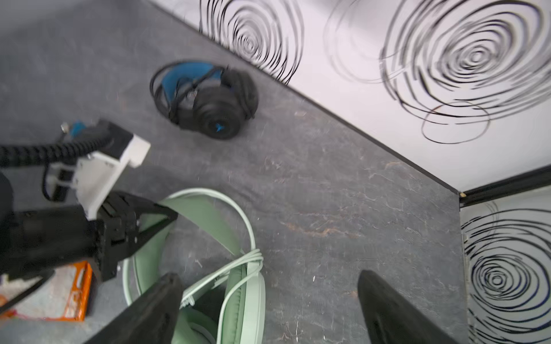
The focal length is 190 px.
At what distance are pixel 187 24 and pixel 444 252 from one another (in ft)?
2.949

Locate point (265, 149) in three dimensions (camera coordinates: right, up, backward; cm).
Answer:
(-0.9, 4.7, -44.5)

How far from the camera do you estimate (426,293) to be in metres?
0.401

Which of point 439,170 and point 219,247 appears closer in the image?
point 219,247

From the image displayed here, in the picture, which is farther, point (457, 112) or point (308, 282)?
point (457, 112)

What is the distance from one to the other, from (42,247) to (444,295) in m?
0.653

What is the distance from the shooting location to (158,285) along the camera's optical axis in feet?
0.263

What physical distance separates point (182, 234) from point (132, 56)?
1.380ft

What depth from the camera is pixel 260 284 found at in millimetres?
229

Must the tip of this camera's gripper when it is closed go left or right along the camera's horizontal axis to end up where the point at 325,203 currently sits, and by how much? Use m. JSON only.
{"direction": "right", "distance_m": 0.126}

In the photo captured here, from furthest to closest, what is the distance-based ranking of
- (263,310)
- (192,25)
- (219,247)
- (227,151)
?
(192,25)
(227,151)
(219,247)
(263,310)

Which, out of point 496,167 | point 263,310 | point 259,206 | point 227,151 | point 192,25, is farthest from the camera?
point 192,25

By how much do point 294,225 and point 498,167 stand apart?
548mm

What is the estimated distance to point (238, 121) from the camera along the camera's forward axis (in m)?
0.373

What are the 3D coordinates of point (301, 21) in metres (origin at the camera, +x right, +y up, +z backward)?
(0.077, 0.336, -0.462)

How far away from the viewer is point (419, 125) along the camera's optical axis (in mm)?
499

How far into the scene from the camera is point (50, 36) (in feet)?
1.393

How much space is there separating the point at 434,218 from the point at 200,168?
22.82 inches

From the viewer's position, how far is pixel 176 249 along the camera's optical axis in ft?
1.046

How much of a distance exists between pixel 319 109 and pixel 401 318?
565mm

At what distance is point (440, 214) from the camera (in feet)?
1.645

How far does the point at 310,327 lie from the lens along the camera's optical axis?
0.322 m

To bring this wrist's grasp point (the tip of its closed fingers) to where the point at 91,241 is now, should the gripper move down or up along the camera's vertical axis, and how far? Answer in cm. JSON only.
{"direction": "down", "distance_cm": 2.0}

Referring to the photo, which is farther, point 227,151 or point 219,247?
point 227,151

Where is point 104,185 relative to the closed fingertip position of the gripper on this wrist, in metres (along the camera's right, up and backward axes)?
(-0.169, 0.036, -0.105)

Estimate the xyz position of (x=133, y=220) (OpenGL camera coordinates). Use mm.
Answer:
(-160, -55, -228)

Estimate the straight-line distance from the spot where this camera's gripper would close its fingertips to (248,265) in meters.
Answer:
0.163
